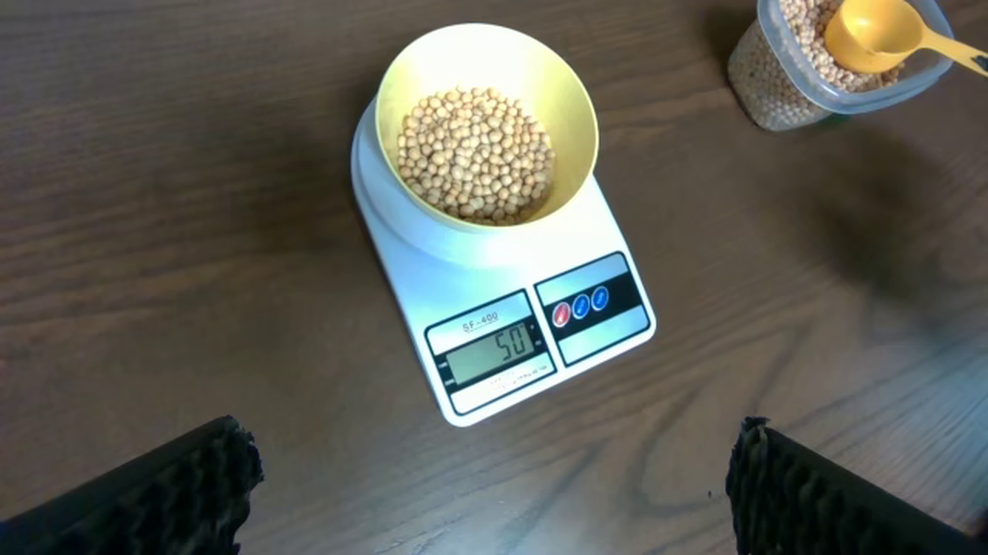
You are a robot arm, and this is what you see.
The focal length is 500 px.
> Find the distance between the pale yellow bowl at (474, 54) and the camera. (Unit: meters) Answer in JSON.
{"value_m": 0.288}
> What distance lies between the white scale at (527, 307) and the tips of the gripper? (Unit: meters) Answer in JSON.
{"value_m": 0.214}
> Vertically, in the gripper's view, how far is the pale yellow bowl from the jaws' center line? (Unit: meters) Answer in JSON. Use signs: + is down.
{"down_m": -0.061}
> how far sideways is the pale yellow bowl from the tool tip
(Unit: meters) Answer in JSON. Count left as positive.
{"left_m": 0.013}
